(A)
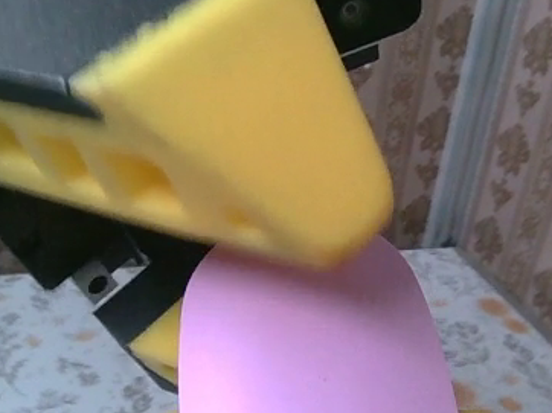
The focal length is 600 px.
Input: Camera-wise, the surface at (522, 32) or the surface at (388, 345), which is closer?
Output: Closer: the surface at (388, 345)
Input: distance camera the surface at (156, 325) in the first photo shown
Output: Somewhere near 5.6in.
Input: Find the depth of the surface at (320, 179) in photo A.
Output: Looks like 3.1in.
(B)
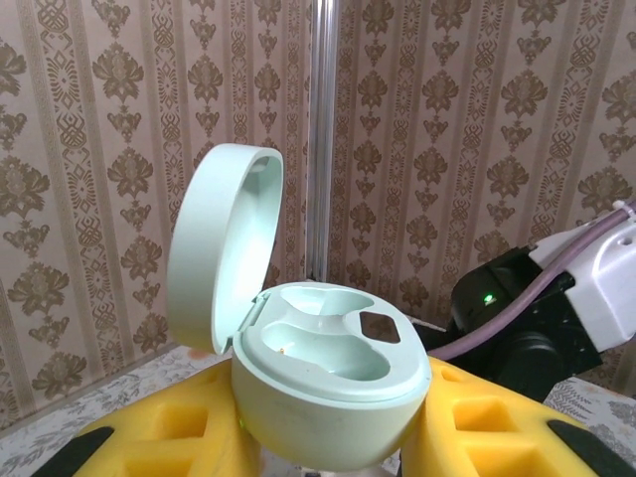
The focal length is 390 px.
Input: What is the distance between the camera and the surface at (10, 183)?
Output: Depth: 17.9in.
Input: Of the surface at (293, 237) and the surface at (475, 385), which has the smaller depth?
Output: The surface at (475, 385), it seems.
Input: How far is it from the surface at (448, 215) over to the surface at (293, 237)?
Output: My estimate is 13.9in.
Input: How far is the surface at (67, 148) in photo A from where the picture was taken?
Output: Close to 3.3in.
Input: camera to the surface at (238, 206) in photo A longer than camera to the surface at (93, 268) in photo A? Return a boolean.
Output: False
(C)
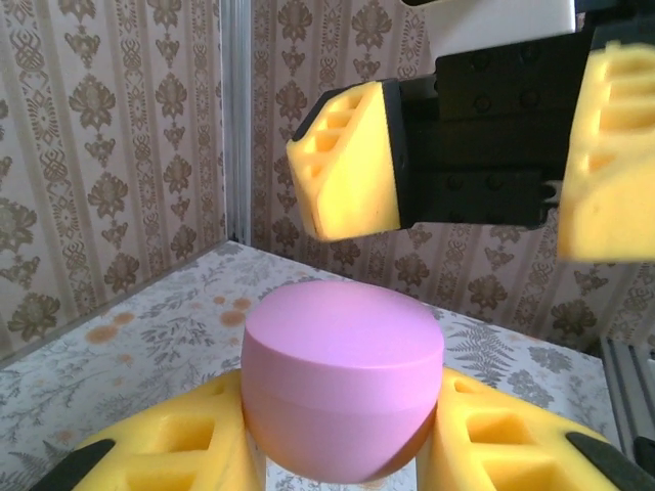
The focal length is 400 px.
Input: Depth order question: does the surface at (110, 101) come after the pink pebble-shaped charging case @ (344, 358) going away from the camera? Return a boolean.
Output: True
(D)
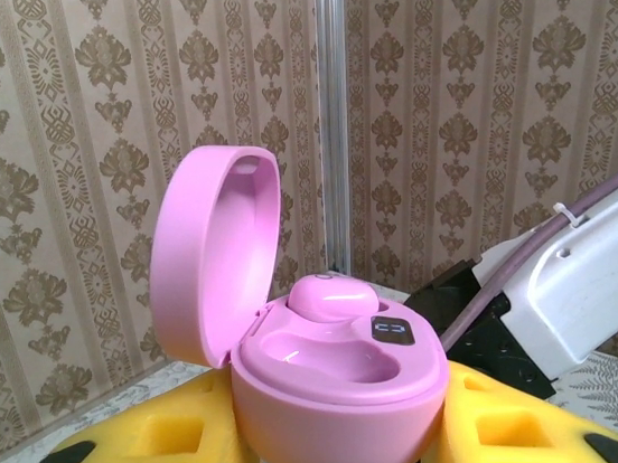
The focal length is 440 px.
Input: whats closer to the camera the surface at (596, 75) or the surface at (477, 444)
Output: The surface at (477, 444) sits closer.
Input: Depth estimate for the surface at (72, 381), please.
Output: Around 23.5in.
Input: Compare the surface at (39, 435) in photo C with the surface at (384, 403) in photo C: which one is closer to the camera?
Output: That would be the surface at (384, 403) in photo C.
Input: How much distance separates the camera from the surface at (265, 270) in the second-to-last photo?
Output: The depth is 29.7in.
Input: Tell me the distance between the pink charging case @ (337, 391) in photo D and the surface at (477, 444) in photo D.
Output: Somewhere around 0.8in.
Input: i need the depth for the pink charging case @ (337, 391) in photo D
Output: Approximately 2.5in.
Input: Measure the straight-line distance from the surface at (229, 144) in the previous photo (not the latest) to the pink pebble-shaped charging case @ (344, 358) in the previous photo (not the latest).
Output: They're about 31.8in apart.
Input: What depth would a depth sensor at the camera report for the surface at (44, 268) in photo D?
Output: Around 21.5in.
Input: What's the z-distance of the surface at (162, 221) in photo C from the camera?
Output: It's about 28.3in away.
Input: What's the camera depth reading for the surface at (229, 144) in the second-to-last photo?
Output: Approximately 31.9in.
